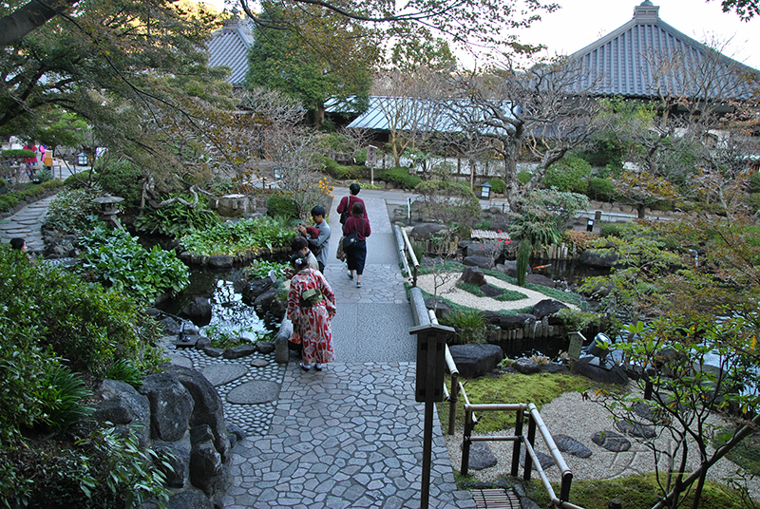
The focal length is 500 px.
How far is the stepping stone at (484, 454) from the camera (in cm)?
500.4
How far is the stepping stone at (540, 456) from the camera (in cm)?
509.8
